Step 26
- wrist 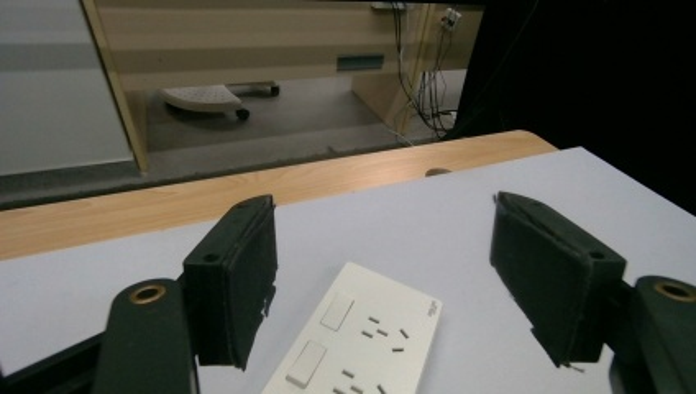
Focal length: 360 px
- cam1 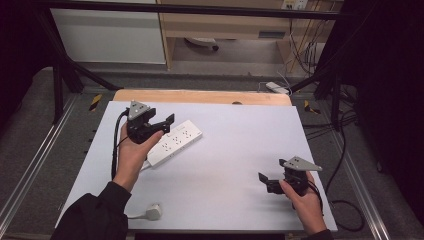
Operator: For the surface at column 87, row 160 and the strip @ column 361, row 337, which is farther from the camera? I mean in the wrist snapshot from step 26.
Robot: surface at column 87, row 160
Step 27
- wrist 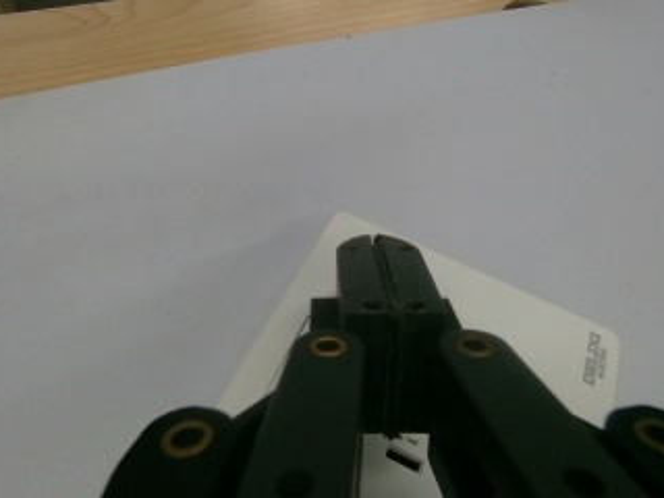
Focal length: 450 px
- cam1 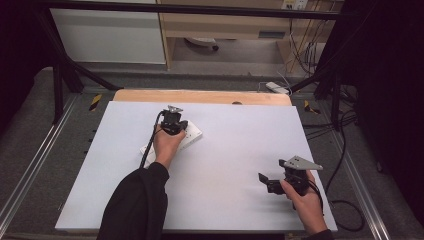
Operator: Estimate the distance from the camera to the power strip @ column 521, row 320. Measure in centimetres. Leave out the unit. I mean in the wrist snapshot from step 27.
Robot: 11.8
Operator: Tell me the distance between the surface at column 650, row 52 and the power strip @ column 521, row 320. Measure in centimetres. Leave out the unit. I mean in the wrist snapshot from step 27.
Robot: 21.1
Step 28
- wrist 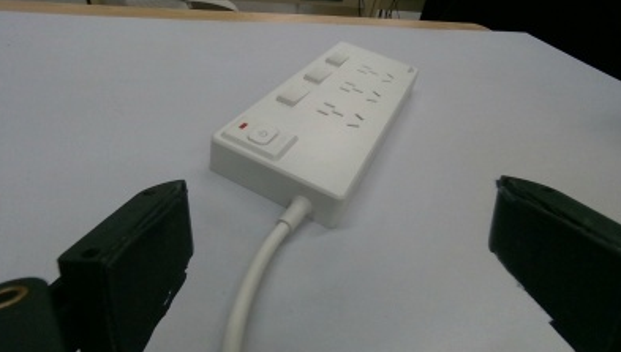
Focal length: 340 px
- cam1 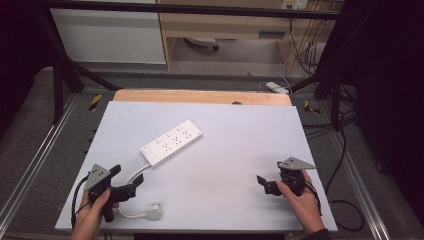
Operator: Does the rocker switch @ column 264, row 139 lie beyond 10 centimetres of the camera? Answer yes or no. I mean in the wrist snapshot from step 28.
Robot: yes
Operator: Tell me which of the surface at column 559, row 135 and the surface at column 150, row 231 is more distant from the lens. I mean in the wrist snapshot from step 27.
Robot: surface at column 559, row 135
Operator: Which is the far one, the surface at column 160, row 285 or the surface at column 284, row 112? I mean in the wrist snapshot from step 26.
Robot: surface at column 284, row 112
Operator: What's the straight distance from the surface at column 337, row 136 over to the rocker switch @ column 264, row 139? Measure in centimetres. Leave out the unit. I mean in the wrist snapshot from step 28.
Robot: 5.0
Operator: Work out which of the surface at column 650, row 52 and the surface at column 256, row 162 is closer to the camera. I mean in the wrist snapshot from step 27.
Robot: surface at column 256, row 162
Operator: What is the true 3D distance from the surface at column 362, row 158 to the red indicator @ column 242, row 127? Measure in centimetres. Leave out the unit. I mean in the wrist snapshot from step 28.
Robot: 7.6
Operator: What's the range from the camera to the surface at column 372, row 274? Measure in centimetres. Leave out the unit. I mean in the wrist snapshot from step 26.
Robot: 29.0
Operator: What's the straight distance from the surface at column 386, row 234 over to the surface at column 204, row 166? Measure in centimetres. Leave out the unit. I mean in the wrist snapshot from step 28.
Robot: 11.9
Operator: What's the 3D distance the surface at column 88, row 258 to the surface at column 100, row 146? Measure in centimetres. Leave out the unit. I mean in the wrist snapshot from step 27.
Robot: 4.9
